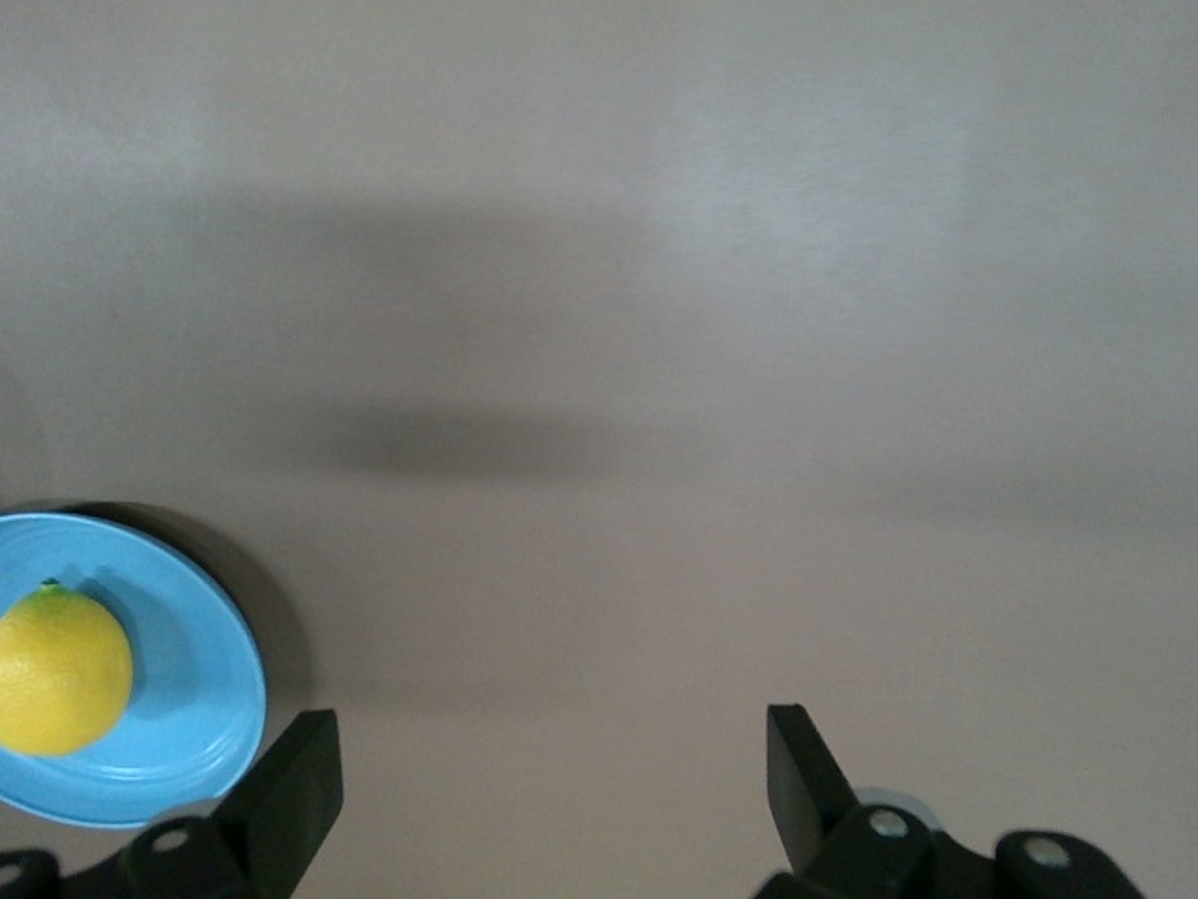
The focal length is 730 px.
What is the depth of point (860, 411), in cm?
36.2
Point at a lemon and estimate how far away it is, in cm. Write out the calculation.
Position in the image: (62, 669)
Opposite edges: (67, 589), (67, 753)
Span in pixels = 753 - 589 = 164 px
Real span ≈ 8.1 cm
Depth = focal length * real span / span in pixels = 730 * 8.1 / 164 = 36.1 cm
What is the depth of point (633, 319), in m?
0.349
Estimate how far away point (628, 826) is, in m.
0.444
